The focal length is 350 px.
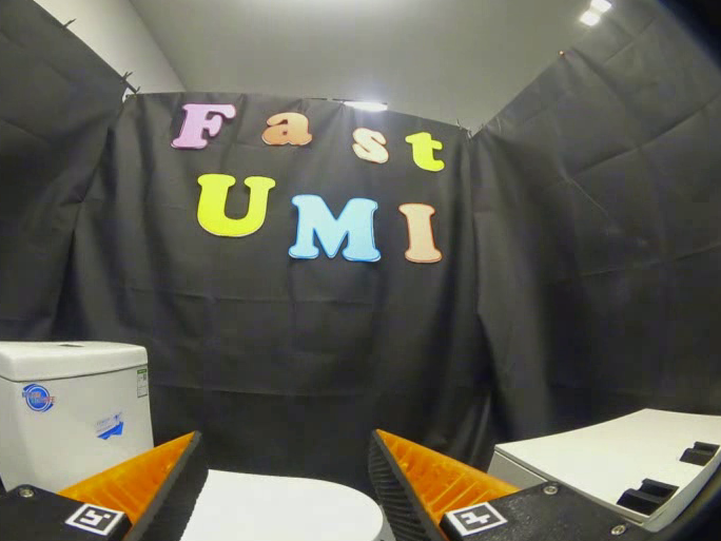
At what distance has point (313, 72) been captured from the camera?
9.169ft

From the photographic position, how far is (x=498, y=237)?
1.30m

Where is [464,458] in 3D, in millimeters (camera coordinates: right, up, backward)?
(396, -727, -1000)

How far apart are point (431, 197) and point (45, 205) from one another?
5.252 feet

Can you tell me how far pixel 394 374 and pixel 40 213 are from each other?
1467 millimetres

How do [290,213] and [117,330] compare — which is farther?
[290,213]

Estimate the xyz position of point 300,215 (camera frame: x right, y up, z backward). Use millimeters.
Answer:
(-224, 245, -1308)

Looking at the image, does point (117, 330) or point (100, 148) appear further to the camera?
point (100, 148)

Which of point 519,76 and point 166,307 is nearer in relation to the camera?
point 166,307

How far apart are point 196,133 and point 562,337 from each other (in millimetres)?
1701

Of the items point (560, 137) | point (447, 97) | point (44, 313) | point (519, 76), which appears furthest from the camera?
point (447, 97)

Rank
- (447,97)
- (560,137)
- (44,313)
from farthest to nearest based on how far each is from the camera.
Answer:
(447,97) → (560,137) → (44,313)

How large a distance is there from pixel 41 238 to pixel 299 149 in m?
1.16

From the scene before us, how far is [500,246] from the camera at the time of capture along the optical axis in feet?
4.18

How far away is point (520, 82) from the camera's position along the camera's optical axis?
2469 mm

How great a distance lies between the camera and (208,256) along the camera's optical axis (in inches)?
44.86

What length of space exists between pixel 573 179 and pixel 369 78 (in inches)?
100.77

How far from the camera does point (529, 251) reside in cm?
114.7

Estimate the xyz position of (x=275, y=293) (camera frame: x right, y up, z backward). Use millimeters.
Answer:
(-289, -90, -1155)

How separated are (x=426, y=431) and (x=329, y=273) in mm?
765

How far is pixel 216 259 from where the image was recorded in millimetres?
1144

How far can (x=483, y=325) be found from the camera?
3.808 feet

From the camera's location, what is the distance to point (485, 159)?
4.963ft
